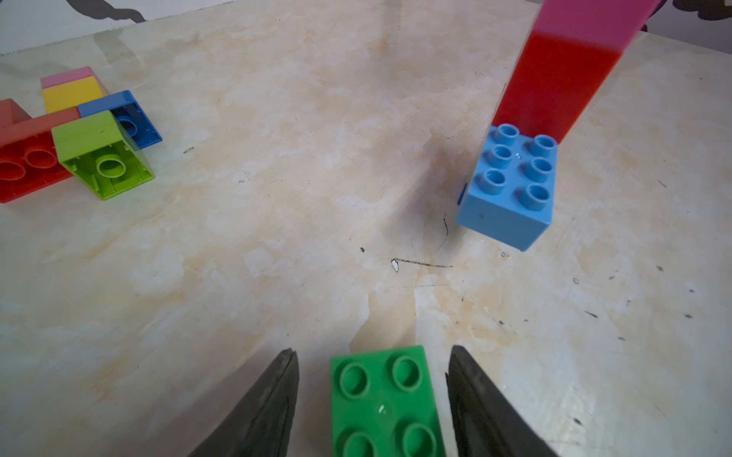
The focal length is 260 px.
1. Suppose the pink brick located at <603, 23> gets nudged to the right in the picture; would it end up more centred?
no
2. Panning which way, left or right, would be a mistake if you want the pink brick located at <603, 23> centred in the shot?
left
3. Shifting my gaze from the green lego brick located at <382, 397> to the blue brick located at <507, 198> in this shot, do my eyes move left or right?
right
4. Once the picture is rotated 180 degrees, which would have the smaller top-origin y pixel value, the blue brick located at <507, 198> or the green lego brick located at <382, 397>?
the green lego brick
